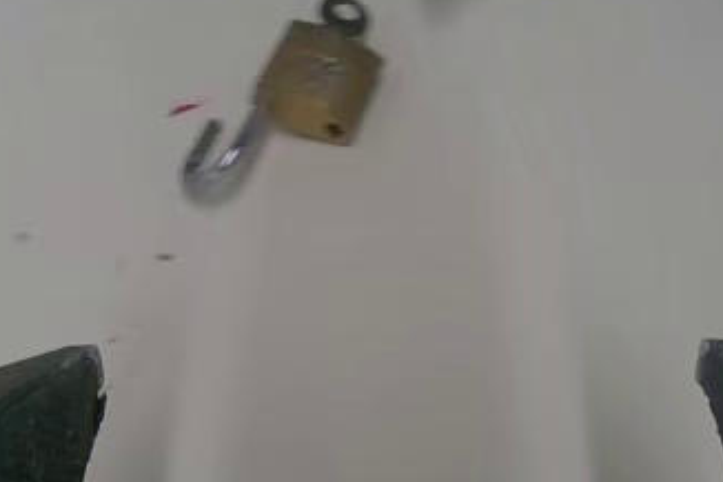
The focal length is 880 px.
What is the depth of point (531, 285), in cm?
16.9
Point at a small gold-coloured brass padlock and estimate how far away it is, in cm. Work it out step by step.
Position in the image: (320, 76)
Endpoints: (277, 48), (374, 87)
Size in pixels = sqrt((374 - 277)^2 + (87 - 48)^2) = 105 px
Real size: about 2.3 cm
Depth = focal length * real size / size in pixels = 880 * 2.3 / 105 = 19.3 cm
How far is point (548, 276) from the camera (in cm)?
17.0
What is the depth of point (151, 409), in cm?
16.5
